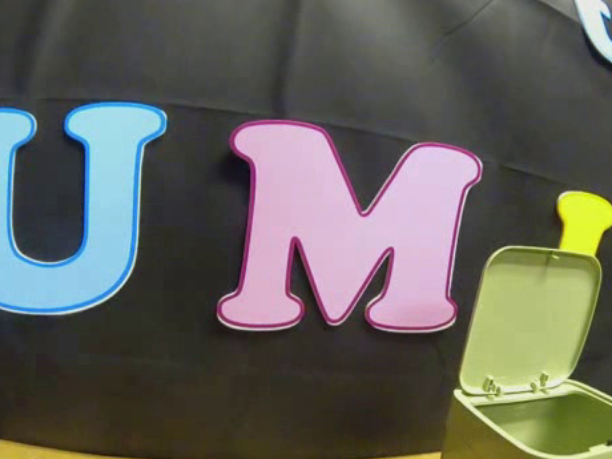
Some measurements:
Along the camera's viewing axis, the point at column 81, row 1 is 47.0cm out.
The distance of the point at column 31, row 4 from the point at column 383, row 358 is about 82.1cm.
The point at column 550, row 104 is at a depth of 63.6cm.
The estimated depth of the point at column 282, row 402 from the camera is 59.4cm.
The distance between the lens and the point at column 31, row 4 is 45.1cm.
Relative to the camera, the point at column 371, row 309 sits at a depth of 59.3cm.
From where the picture was taken, the point at column 358, row 413 is about 62.5cm away.
From the lens, the point at column 383, row 358 is about 61.6cm away.
